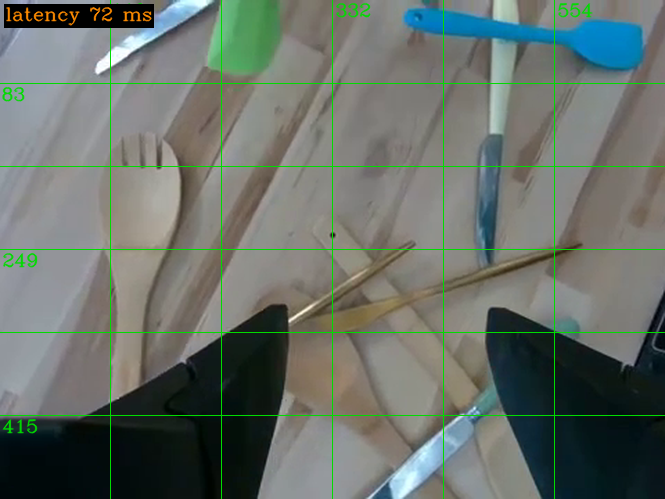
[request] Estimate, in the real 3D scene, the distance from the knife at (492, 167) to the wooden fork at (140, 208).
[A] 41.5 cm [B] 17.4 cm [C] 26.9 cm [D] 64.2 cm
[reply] C
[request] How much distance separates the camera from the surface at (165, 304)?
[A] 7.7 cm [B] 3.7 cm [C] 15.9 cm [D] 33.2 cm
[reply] D
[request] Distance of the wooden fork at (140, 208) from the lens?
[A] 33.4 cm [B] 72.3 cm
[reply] A
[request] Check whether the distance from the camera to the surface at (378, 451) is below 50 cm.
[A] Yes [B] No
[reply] A
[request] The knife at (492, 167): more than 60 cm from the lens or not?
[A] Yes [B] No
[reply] B
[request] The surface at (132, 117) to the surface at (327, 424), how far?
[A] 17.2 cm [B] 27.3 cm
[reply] B
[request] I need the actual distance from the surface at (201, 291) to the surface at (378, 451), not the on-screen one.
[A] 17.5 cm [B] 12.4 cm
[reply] A
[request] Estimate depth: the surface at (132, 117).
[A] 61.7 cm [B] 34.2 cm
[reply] B
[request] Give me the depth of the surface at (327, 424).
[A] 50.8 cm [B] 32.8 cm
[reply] B
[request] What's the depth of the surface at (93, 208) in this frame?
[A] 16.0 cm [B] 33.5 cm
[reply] B
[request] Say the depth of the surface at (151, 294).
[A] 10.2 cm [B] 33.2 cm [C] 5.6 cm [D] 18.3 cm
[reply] B
